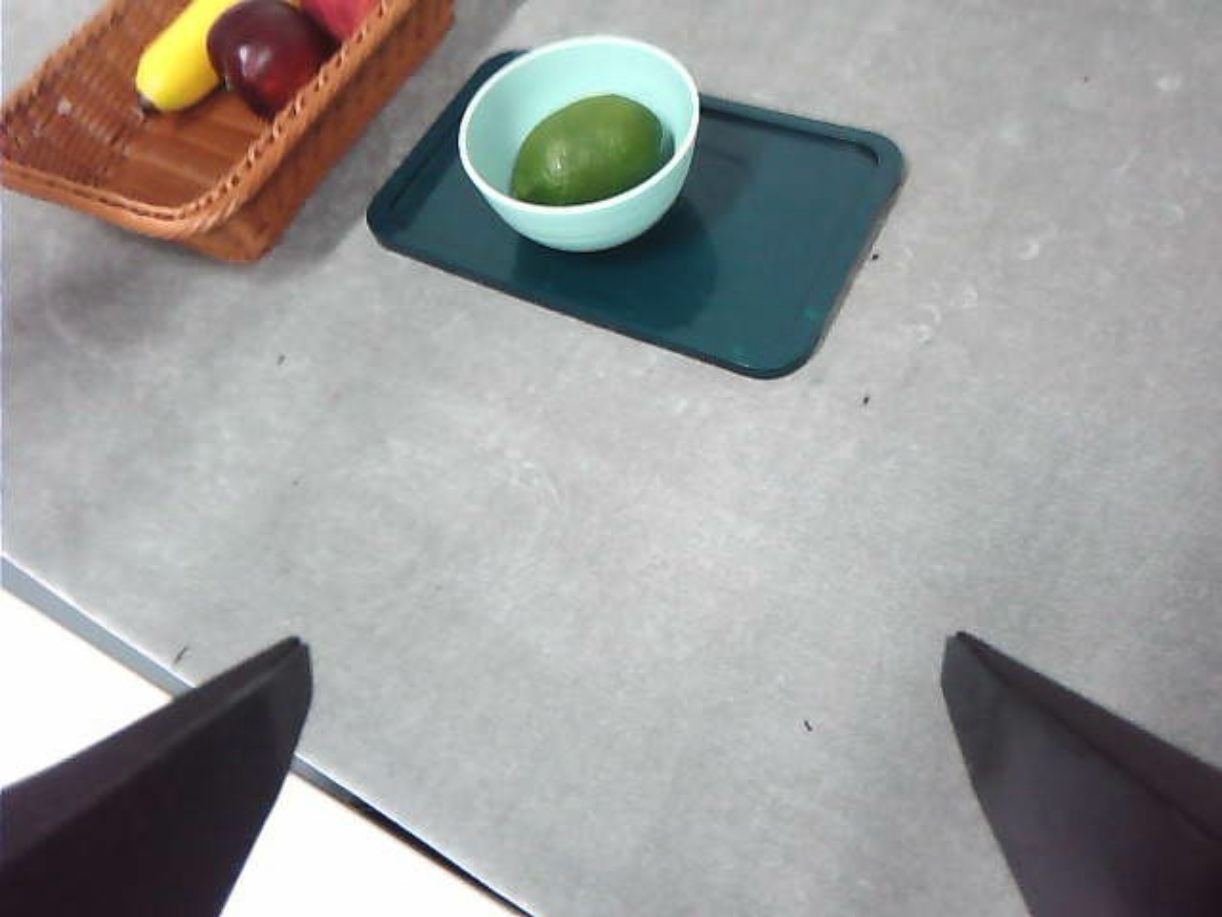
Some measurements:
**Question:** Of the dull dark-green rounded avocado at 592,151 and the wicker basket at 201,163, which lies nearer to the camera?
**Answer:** the dull dark-green rounded avocado

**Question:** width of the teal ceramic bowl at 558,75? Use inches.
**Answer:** about 4.6in

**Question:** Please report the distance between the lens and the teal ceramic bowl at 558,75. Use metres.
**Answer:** about 0.461m

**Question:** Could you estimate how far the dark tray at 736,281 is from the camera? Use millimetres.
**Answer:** about 440mm

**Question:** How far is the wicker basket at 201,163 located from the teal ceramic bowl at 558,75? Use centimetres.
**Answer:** about 23.3cm

